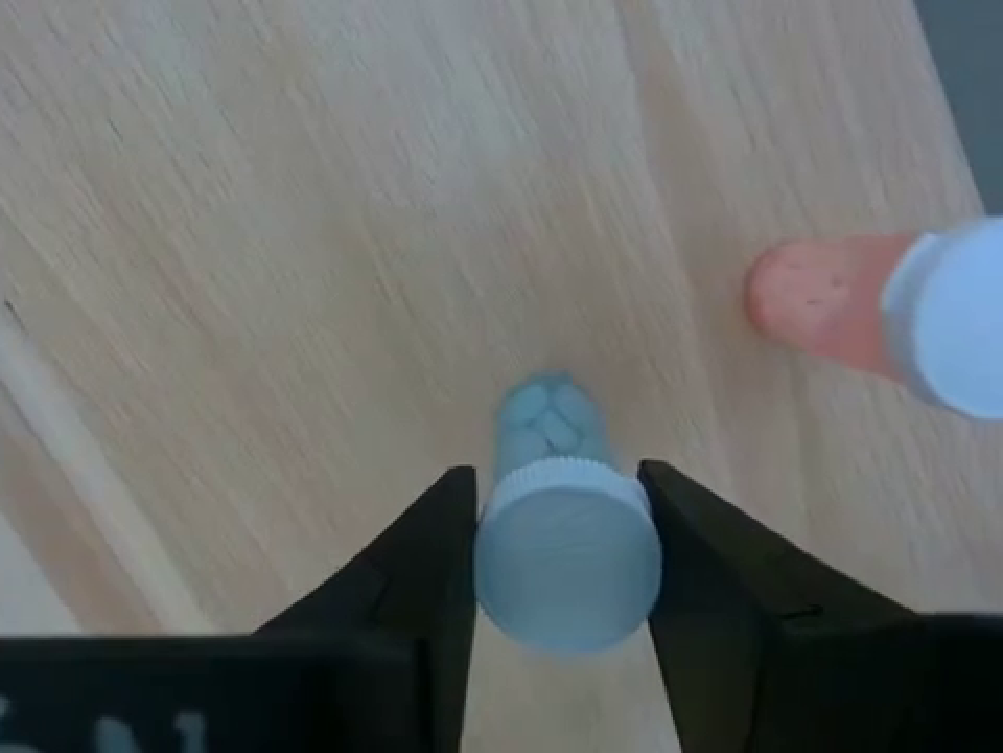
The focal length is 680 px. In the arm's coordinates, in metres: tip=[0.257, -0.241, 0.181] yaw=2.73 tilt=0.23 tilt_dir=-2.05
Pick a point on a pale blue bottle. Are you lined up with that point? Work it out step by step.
Pale blue bottle: pixel (561, 532)
Going straight down, the gripper lands at: (546, 498)
Offset right in the image ≈ 0.000 m
Offset up in the image ≈ 0.003 m
Image right, in the arm's axes = (cos(yaw), sin(yaw)) = (cos(2.73), sin(2.73)) = (-0.916, 0.400)
Image up, in the arm's axes = (-sin(yaw), cos(yaw)) = (-0.400, -0.916)
Move = offset right * image right + offset up * image up = 0.000 * (-0.916, 0.400) + 0.003 * (-0.400, -0.916) = (-0.001, -0.003) m
Goal = tip + move = (0.257, -0.241) + (-0.001, -0.003) = (0.256, -0.244) m
Distance to move = sqrt((-0.001)^2 + (-0.003)^2) = 0.003 m
Lined up (within 0.02 m)? 0.003 < 0.02, so yes
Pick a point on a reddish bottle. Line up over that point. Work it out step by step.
Reddish bottle: pixel (943, 310)
Going straight down, the gripper lands at: (546, 498)
Offset right in the image ≈ 0.047 m
Offset up in the image ≈ 0.032 m
Image right, in the arm's axes = (cos(yaw), sin(yaw)) = (cos(2.73), sin(2.73)) = (-0.916, 0.400)
Image up, in the arm's axes = (-sin(yaw), cos(yaw)) = (-0.400, -0.916)
Move = offset right * image right + offset up * image up = 0.047 * (-0.916, 0.400) + 0.032 * (-0.400, -0.916) = (-0.056, -0.011) m
Goal = tip + move = (0.257, -0.241) + (-0.056, -0.011) = (0.201, -0.252) m
Distance to move = sqrt((-0.056)^2 + (-0.011)^2) = 0.057 m
Lined up before moving (within 0.02 m)? 0.057 >= 0.02, so no
